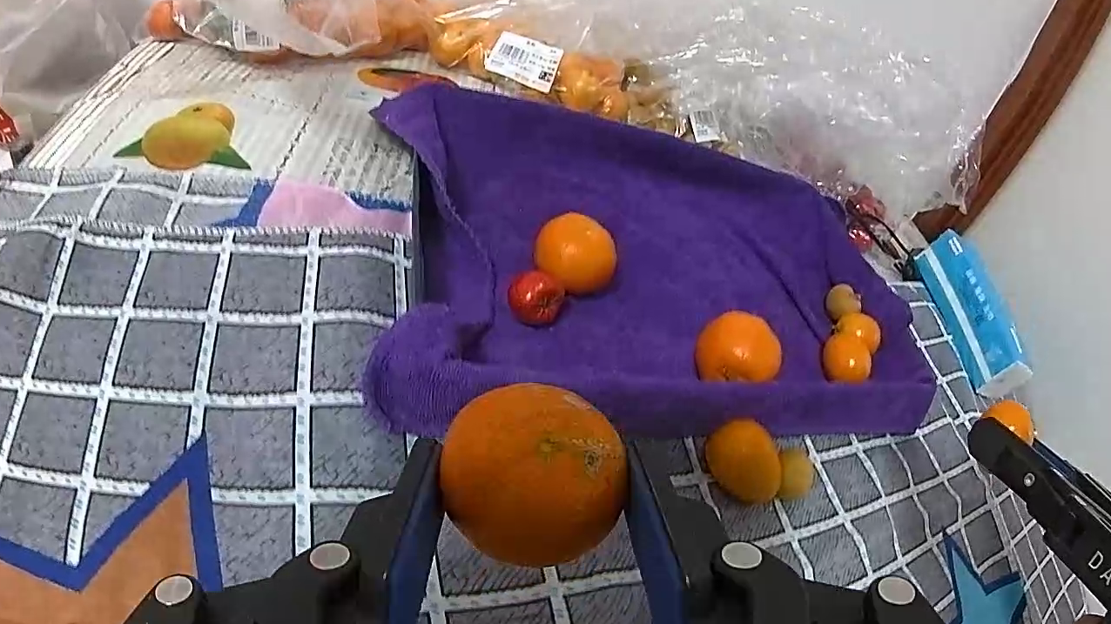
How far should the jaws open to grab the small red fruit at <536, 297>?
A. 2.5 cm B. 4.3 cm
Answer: A
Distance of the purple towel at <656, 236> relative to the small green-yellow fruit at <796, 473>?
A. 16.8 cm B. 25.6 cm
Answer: A
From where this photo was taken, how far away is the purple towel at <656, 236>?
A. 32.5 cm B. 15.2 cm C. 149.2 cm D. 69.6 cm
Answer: A
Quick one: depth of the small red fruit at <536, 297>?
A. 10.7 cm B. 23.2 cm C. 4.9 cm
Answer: B
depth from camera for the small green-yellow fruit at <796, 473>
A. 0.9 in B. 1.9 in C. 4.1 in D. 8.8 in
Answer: D
